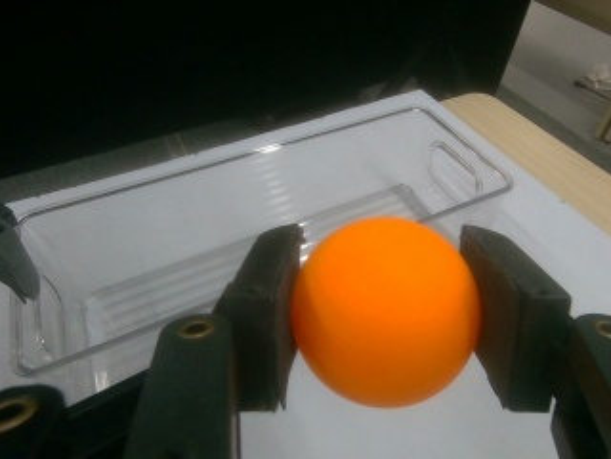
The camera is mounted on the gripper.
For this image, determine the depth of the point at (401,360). Around 6.6 cm
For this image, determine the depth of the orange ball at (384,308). Around 6.5 cm
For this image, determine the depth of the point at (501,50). Around 116.0 cm
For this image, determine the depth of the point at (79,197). Around 23.5 cm
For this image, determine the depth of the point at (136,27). Around 104.7 cm
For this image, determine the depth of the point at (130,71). Around 113.0 cm
